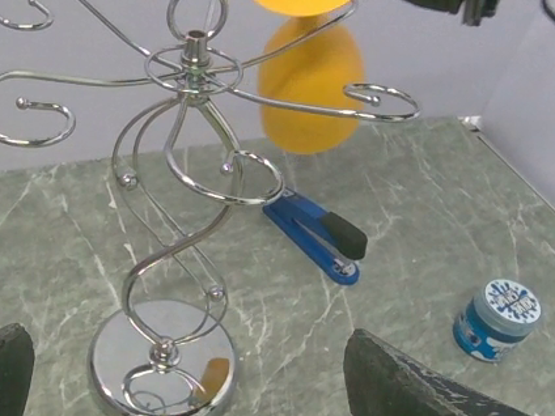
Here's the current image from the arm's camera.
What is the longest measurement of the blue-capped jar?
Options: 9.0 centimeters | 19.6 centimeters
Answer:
9.0 centimeters
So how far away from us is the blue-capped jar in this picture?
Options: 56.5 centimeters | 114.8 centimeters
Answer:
56.5 centimeters
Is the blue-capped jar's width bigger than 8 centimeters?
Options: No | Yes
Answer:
No
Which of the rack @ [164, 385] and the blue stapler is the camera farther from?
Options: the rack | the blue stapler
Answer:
the blue stapler
